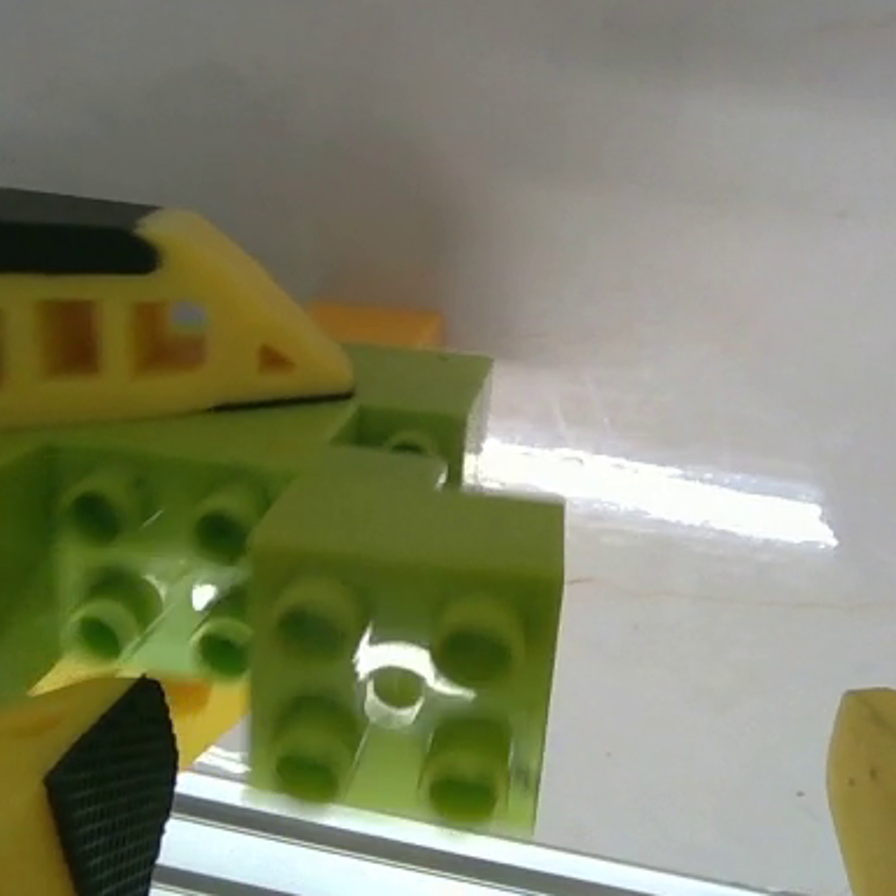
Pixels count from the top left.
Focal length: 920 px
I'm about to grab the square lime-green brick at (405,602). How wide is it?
Around 1.2 inches.

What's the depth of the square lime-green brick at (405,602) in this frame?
Around 3.7 inches.

